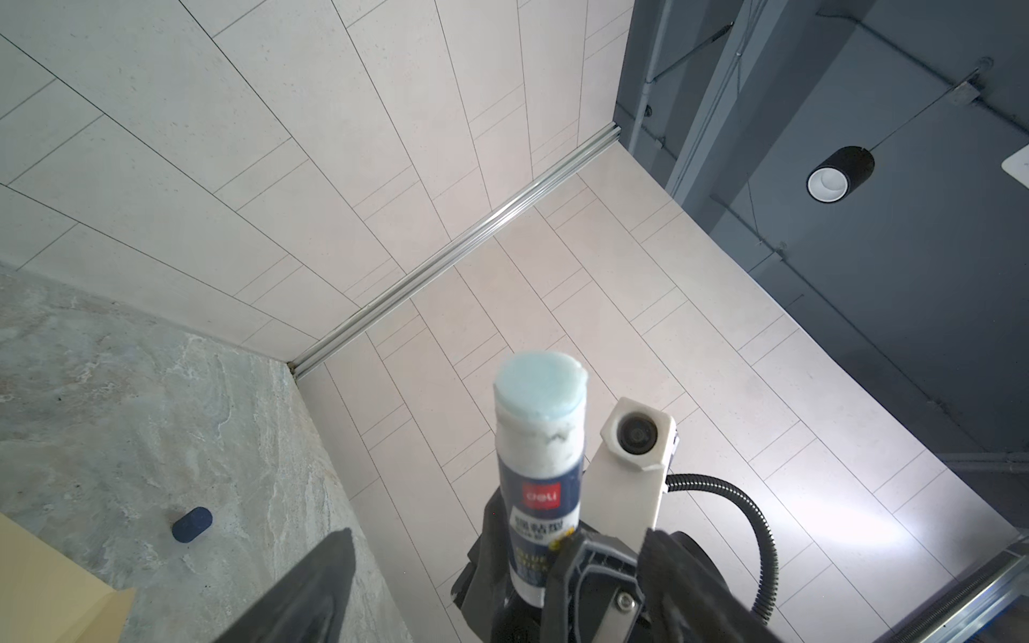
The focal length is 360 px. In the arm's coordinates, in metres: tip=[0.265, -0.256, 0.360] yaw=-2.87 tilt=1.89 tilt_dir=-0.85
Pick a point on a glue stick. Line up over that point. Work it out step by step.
Glue stick: pixel (541, 380)
Spot straight below the gripper: (493, 550)
Error right in the image ≈ -0.025 m, ignoring height (the point only appears right of the landing spot because of the viewpoint)
Error up in the image ≈ -0.004 m
Image right, in the arm's axes = (cos(yaw), sin(yaw)) = (cos(-2.87), sin(-2.87)) = (-0.963, -0.268)
Image up, in the arm's axes = (-sin(yaw), cos(yaw)) = (0.268, -0.963)
Move = error right × image right + error up × image up = -0.025 × (-0.963, -0.268) + (-0.004) × (0.268, -0.963) = (0.023, 0.011) m
Target = tip + move = (0.265, -0.256) + (0.023, 0.011) = (0.288, -0.245) m
Length of the move = √(0.023² + 0.011²) = 0.025 m
Lined up before moving (within 0.02 m)? 0.025 ≥ 0.02, so no
